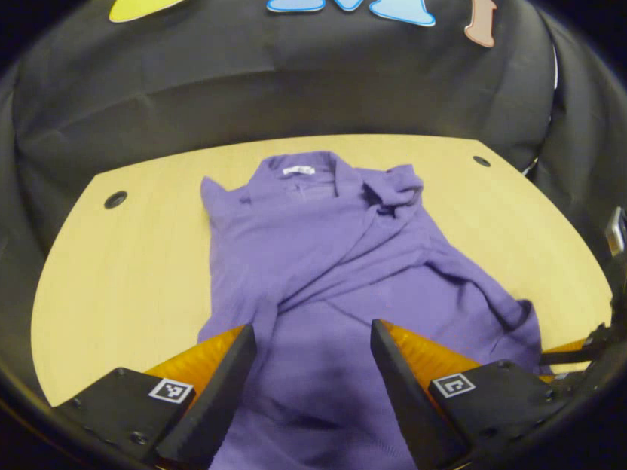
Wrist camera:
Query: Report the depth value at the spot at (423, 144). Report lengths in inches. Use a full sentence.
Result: The distance between the lens and the spot at (423, 144) is 22.7 in.
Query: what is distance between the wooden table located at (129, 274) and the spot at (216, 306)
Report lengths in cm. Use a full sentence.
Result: The distance of the wooden table located at (129, 274) from the spot at (216, 306) is about 16.9 cm.
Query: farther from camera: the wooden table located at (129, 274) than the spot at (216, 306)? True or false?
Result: True.
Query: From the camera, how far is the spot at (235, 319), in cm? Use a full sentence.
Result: The distance from the camera to the spot at (235, 319) is 20.8 cm.
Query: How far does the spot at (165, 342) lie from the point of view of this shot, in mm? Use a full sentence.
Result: Measured from the camera, the spot at (165, 342) is 209 mm away.
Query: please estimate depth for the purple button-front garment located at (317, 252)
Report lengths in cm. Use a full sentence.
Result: The purple button-front garment located at (317, 252) appears at a camera distance of 25.1 cm.
